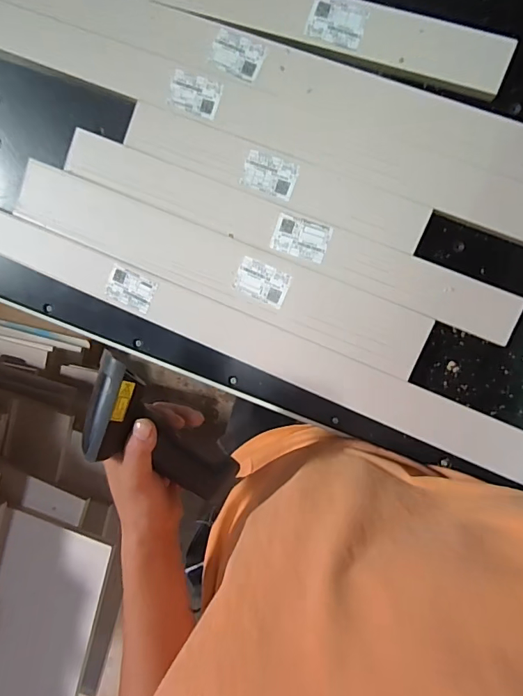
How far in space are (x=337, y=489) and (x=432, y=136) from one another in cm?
35.3

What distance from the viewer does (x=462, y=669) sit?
0.21m

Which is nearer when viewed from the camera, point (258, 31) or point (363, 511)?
point (363, 511)

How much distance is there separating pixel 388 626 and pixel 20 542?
0.84 m

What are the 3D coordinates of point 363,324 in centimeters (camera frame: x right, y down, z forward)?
(11.0, -2.5, 49.4)

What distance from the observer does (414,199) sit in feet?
1.54

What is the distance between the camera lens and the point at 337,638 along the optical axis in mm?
256

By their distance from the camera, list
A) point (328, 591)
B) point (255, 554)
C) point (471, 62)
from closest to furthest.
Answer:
point (328, 591) < point (255, 554) < point (471, 62)

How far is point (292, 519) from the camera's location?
39.3 cm

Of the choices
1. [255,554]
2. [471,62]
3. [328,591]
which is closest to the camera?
[328,591]

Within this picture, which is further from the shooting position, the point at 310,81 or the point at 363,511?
the point at 310,81

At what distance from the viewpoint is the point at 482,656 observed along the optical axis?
0.21 meters

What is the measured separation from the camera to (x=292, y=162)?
0.49m

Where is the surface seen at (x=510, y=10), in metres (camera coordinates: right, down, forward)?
(0.244, -0.330, 0.459)

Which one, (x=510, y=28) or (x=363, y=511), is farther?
(x=510, y=28)

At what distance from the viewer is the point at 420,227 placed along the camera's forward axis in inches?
18.46

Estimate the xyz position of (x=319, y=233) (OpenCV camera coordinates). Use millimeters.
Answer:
(62, -120, 486)

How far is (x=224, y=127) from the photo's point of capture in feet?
1.63

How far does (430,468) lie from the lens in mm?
486

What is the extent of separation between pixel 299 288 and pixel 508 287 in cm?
21.4

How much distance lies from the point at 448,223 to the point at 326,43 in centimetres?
22.0

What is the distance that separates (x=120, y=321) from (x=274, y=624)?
0.39 meters

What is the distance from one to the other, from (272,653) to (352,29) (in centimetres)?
54.3
